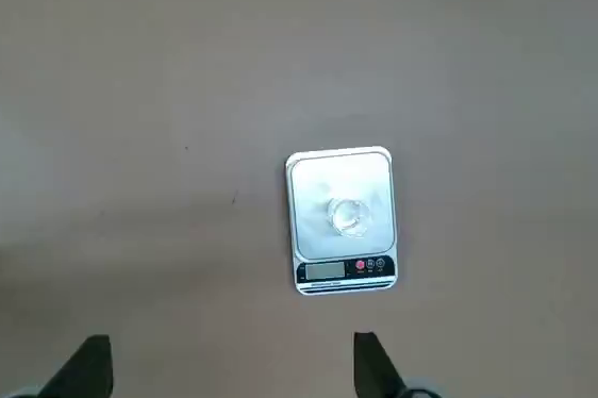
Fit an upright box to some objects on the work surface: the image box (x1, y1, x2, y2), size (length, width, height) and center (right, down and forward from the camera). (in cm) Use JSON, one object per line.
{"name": "silver digital scale", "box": [286, 147, 398, 295], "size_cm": [20.4, 14.6, 3.2], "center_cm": [5.9, 3.3, 59.1]}

